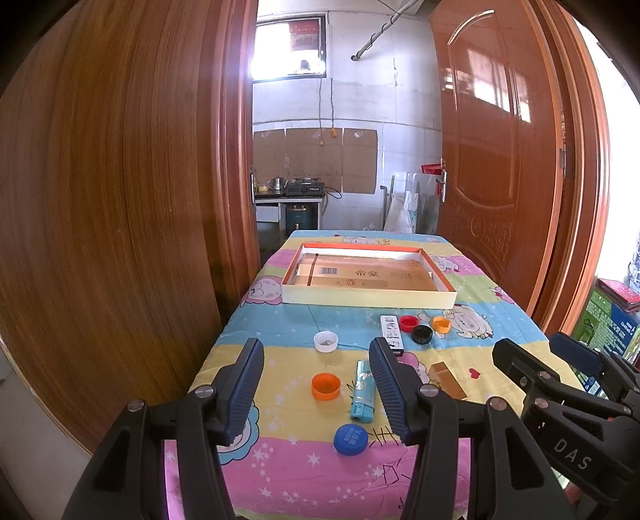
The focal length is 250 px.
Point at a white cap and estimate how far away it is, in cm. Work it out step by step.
Position in the image: (325, 341)
Endpoints: (313, 341), (338, 341)
Size in the image = 338 - 313 = 25 px
Real size: about 3.1 cm
Distance = focal length * real size / size in the image = 250 * 3.1 / 25 = 31.0 cm
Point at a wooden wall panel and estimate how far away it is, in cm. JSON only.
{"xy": [120, 200], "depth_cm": 15.4}
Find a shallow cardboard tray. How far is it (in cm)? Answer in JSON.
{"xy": [368, 298], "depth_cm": 38.5}
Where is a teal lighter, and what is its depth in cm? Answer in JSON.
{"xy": [362, 390], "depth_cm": 22.9}
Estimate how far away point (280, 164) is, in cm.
223.7
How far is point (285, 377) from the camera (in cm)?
25.8
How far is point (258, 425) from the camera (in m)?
0.198
